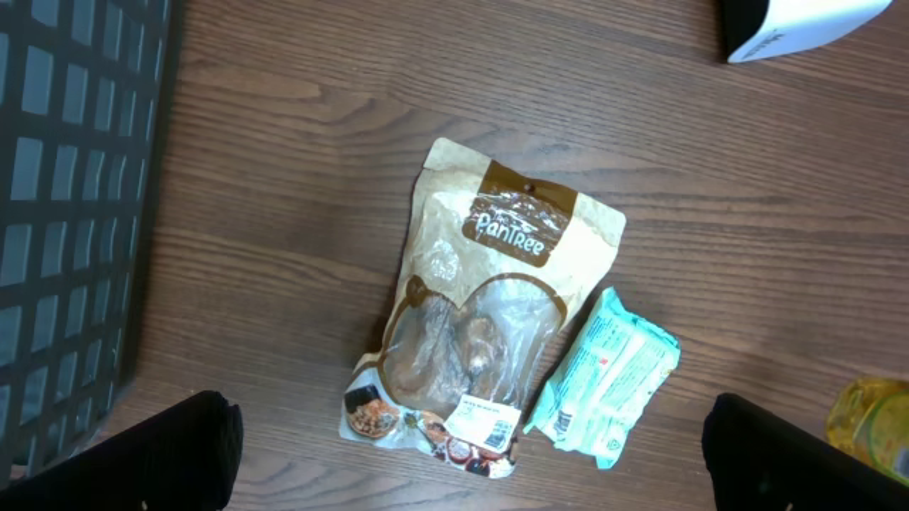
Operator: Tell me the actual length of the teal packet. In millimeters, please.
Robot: approximately 116mm
